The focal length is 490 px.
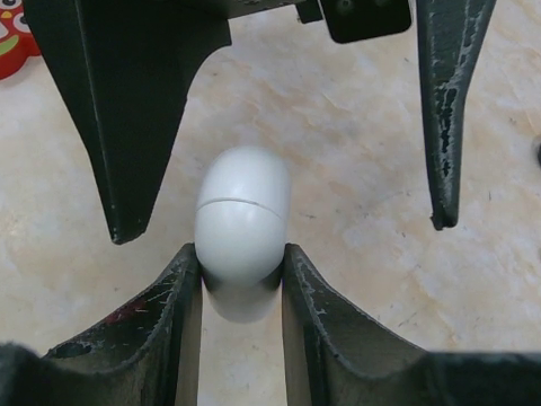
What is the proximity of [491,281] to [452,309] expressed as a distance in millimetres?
40

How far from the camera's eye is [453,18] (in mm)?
101

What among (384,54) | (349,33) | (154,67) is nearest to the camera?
(154,67)

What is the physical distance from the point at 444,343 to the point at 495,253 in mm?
81

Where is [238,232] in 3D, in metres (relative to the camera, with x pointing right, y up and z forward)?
(-0.008, -0.007, 0.118)

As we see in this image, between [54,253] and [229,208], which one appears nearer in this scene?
[229,208]

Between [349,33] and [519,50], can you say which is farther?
[519,50]

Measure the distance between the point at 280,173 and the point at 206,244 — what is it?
2.7 centimetres

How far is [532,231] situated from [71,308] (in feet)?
1.026

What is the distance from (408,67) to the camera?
0.399 meters

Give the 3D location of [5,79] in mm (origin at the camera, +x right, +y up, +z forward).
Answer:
(-167, 78, 298)

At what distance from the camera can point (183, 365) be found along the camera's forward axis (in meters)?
0.090

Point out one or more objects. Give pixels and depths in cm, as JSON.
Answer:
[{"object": "white case", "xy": [241, 209], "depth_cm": 11.8}]

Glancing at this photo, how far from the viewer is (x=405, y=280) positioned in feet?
1.020

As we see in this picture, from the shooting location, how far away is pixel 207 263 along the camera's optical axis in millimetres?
122

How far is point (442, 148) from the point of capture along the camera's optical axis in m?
0.106

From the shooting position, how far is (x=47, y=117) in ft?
0.965

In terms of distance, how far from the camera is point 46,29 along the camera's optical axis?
0.457 feet
